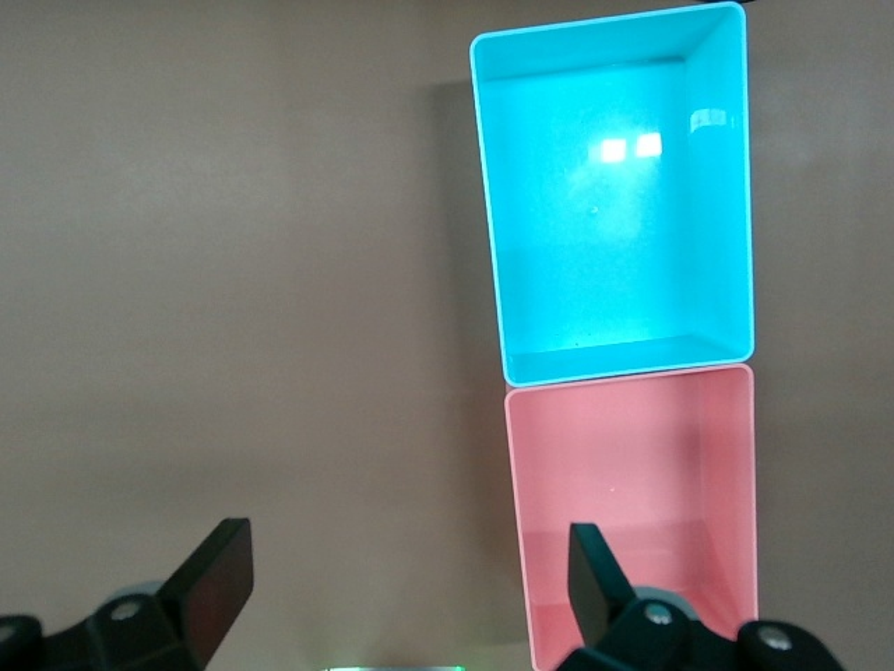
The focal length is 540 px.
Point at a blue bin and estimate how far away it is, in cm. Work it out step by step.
Pixel: (612, 119)
Edges: (487, 209), (749, 181)
Size in the image = √((749 − 487)² + (209 − 181)²) = 263 px
Physical size ≈ 25.4 cm
Depth = focal length × physical size / size in the image = 540 × 25.4 / 263 = 52.2 cm
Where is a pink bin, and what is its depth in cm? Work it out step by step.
Pixel: (637, 455)
Edges: (519, 530), (754, 506)
Size in the image = √((754 − 519)² + (530 − 506)²) = 236 px
Physical size ≈ 25.8 cm
Depth = focal length × physical size / size in the image = 540 × 25.8 / 236 = 59.0 cm
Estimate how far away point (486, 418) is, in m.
0.63
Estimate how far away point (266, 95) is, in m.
0.57
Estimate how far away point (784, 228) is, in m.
0.59
